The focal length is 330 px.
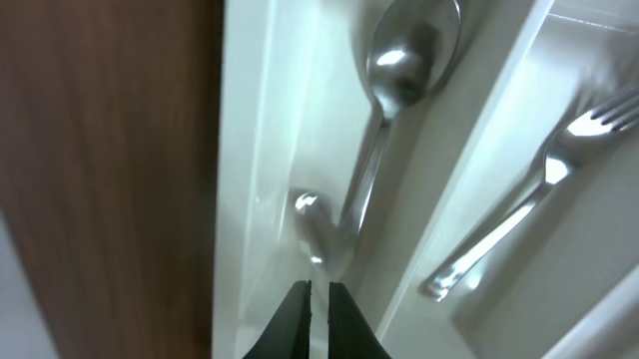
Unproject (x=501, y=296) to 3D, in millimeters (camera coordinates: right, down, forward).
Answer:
(137, 88, 238)

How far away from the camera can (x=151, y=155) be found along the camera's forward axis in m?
0.243

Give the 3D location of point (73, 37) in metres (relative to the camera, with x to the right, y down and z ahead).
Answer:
(-0.158, -0.092, 0.208)

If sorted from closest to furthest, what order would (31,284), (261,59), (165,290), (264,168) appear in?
(261,59) < (264,168) < (165,290) < (31,284)

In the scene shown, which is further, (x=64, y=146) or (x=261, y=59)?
(x=64, y=146)

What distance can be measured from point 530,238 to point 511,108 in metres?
0.094

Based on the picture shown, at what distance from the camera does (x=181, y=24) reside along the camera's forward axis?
0.191 m

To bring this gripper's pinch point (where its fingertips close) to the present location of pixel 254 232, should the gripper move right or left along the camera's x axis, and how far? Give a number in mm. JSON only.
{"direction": "left", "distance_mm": 41}

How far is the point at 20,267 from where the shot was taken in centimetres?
35.0

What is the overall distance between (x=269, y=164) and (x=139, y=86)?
108 millimetres

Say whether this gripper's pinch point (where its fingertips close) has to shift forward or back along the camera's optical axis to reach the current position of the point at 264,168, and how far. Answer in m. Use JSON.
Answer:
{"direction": "forward", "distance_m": 0.092}

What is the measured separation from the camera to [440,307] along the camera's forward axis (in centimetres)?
25.7

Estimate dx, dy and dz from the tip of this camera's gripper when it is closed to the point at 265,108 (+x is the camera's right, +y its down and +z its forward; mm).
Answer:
(-25, -70, 67)

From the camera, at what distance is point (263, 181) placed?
0.193 m

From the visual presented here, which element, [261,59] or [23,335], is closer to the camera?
[261,59]

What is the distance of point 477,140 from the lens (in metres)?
0.144

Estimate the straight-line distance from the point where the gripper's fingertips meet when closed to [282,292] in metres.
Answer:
0.178

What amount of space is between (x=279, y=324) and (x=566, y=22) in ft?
0.614

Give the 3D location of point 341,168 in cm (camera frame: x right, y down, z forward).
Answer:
(1.7, -0.7, 21.4)

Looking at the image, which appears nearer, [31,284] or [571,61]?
[571,61]

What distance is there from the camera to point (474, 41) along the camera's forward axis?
15.3cm

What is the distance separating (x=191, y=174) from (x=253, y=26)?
0.139 metres

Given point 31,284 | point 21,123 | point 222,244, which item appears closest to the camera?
point 222,244

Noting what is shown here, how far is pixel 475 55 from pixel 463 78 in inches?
0.45

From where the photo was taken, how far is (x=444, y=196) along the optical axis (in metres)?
0.162

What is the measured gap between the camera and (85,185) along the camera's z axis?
27.2 centimetres

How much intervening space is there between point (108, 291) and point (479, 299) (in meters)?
0.361
